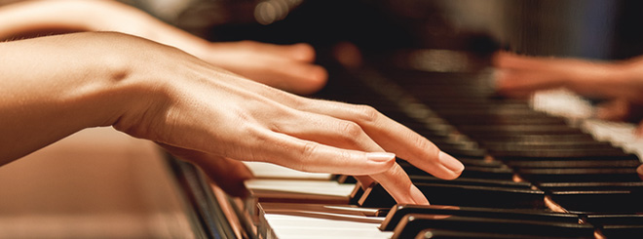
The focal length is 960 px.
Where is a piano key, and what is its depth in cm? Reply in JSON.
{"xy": [473, 213], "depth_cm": 46.1}
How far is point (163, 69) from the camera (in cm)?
47.8
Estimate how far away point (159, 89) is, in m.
0.470
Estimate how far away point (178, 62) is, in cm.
48.7
